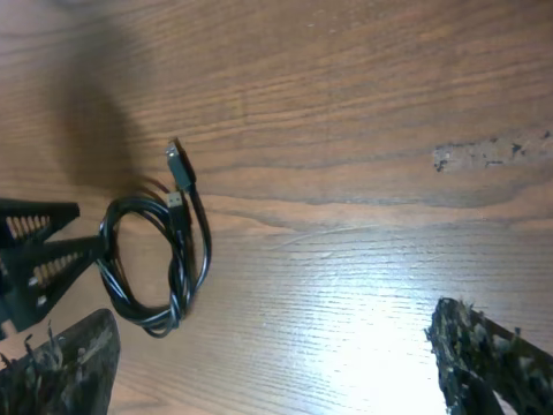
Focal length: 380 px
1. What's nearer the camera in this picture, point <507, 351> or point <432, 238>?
point <507, 351>
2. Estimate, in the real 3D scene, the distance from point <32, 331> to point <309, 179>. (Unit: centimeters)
44.6 cm
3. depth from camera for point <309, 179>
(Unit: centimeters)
26.7 cm
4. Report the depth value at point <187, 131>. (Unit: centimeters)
30.8 cm
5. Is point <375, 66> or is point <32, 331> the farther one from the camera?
point <32, 331>
